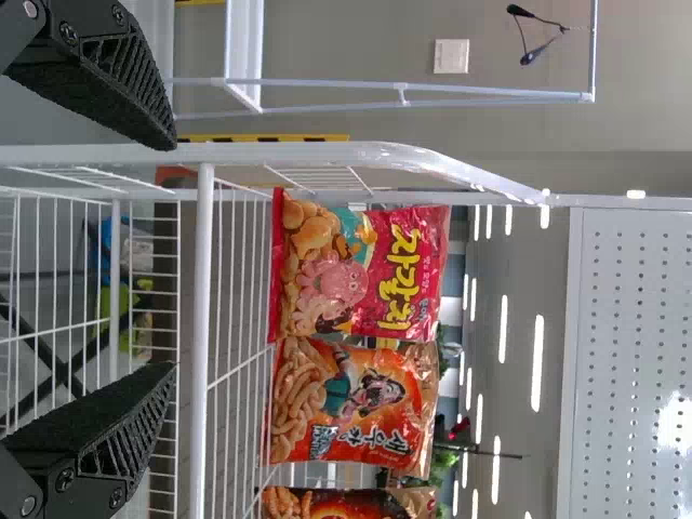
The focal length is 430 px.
- I'd like the distance from the camera to the surface at x=421, y=60. Give it in meters.
- around 1.54m
- I'd like the distance from the camera to the surface at x=349, y=103. Give it in meters.
- around 1.58m
- I'd like the distance from the camera to the surface at x=650, y=152. Give it in meters.
- around 1.41m
- I'd like the distance from the camera to the surface at x=648, y=188. Give it in meters.
- around 1.49m
